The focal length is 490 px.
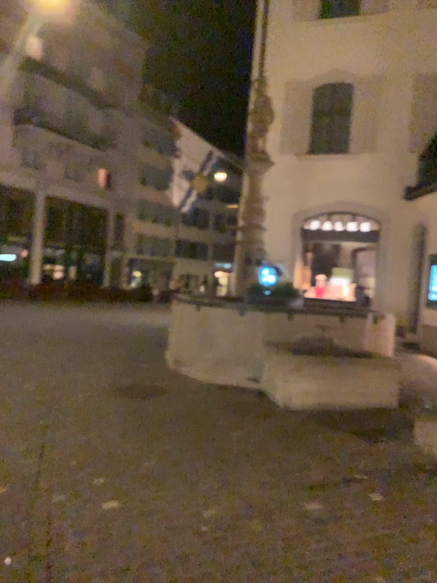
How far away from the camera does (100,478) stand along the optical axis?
3611 millimetres

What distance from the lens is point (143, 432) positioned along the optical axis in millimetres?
4578

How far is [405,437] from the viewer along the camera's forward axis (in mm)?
4766

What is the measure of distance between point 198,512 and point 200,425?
5.51 ft

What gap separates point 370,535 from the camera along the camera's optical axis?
3004 millimetres

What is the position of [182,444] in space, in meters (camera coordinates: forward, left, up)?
(4.36, 0.31, -1.41)

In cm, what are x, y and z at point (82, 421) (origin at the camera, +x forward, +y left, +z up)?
(472, 130, -130)

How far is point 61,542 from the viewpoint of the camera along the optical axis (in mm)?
2799

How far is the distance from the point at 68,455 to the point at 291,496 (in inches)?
71.2

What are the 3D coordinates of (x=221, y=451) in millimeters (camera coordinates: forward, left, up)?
(4238, -27, -1425)

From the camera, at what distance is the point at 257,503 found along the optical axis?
10.9 feet

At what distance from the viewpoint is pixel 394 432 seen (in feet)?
16.1

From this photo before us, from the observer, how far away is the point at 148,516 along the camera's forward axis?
309 cm

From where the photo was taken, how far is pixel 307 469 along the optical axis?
393 cm
